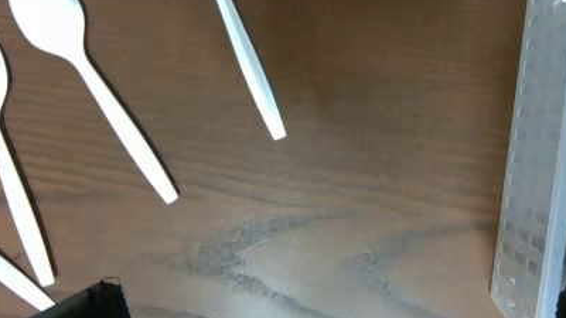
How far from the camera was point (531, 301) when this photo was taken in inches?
8.23

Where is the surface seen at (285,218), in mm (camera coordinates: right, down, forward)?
(2, 36, 285)

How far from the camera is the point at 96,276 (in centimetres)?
29.6

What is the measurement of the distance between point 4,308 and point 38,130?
111 millimetres

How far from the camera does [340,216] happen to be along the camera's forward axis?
0.924ft

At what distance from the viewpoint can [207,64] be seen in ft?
0.926

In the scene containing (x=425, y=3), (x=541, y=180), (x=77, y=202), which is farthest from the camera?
(x=77, y=202)

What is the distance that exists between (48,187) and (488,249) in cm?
27.2

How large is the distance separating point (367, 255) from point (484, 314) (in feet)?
0.275

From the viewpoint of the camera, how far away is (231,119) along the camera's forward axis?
0.929 feet

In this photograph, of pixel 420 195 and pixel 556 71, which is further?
pixel 420 195

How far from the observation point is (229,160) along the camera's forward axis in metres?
0.285

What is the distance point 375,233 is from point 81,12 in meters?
0.221

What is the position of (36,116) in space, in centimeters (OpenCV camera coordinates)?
(-14.7, -2.6, 29.3)

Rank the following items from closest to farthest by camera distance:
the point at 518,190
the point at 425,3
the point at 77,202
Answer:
the point at 518,190 < the point at 425,3 < the point at 77,202

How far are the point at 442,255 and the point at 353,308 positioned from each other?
0.212 ft

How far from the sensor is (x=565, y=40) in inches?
7.81

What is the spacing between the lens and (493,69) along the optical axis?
0.268 metres

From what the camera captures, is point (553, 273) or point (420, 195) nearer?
point (553, 273)

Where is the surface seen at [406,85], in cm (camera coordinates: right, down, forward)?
(7.6, -4.5, 27.3)

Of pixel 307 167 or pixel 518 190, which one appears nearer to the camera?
pixel 518 190

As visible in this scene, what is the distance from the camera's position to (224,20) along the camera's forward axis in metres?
0.279

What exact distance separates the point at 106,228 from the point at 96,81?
0.089m
